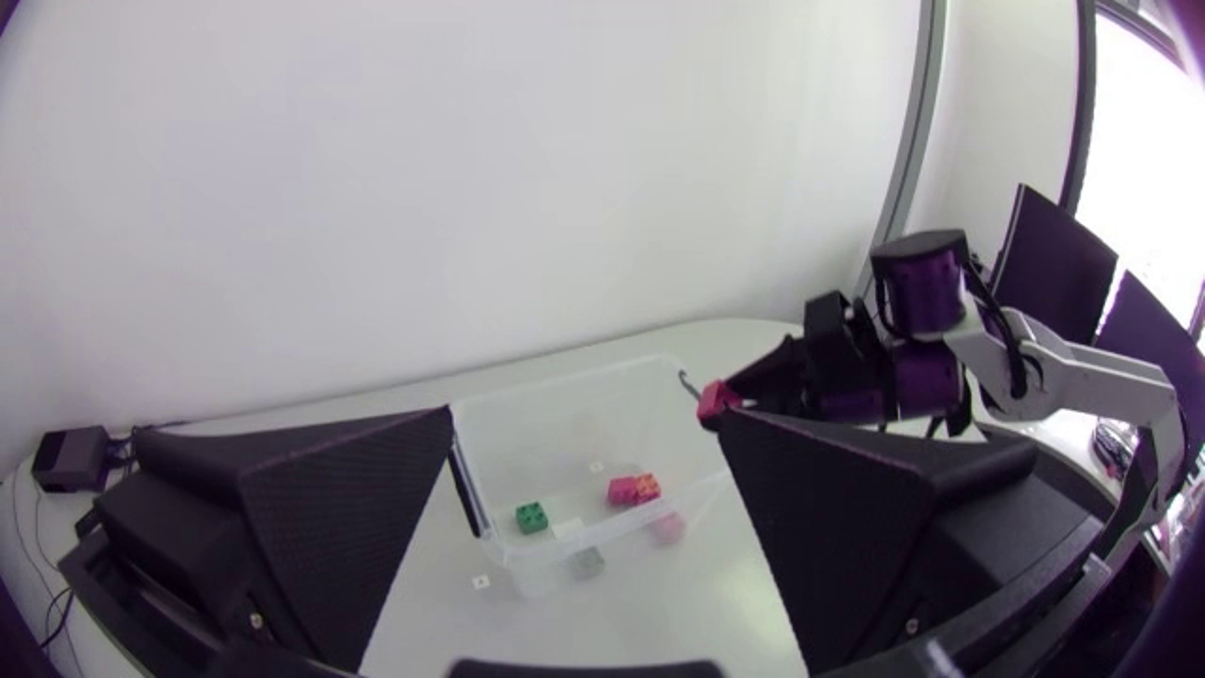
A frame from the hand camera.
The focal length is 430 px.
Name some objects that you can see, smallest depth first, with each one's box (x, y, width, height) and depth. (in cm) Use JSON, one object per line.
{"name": "pink toy brick", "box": [650, 512, 35, 34], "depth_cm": 43.4}
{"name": "green toy brick", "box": [516, 501, 32, 34], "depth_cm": 46.3}
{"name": "clear plastic bin", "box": [452, 356, 279, 241], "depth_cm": 49.1}
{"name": "pink toy brick", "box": [608, 476, 30, 29], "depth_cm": 50.3}
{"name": "pink toy brick", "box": [635, 473, 26, 30], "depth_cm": 51.3}

